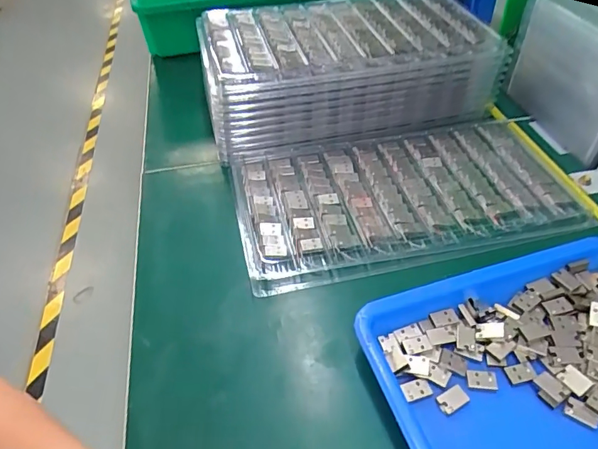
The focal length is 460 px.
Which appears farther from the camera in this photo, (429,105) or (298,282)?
(429,105)

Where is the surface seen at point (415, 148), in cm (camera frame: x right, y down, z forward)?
(11.6, -7.6, 45.6)

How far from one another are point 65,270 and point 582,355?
57.11 inches

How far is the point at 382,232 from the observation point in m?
0.380

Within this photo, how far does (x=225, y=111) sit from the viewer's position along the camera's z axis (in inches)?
17.23

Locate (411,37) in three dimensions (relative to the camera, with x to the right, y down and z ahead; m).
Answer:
(0.114, -0.189, 0.465)

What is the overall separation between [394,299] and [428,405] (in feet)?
0.230

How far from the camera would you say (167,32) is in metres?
0.601

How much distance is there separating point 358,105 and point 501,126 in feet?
0.511

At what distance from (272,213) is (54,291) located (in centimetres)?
115.2

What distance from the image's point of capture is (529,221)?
377 mm

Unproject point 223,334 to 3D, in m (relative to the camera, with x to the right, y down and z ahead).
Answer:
(-0.053, 0.078, 0.324)

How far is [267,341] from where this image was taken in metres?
0.317

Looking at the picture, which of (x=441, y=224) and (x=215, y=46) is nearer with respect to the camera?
(x=441, y=224)

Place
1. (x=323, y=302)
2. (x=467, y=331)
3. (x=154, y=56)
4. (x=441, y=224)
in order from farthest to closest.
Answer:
(x=154, y=56), (x=441, y=224), (x=323, y=302), (x=467, y=331)

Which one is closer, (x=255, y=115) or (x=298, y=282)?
(x=298, y=282)

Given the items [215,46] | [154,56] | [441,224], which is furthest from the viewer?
[154,56]

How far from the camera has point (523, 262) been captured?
1.072ft

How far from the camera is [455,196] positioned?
407 mm

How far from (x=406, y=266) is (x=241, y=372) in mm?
151

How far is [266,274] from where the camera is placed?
0.351m

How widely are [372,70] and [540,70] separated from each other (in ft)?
0.790

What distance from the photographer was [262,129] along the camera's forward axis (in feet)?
1.502
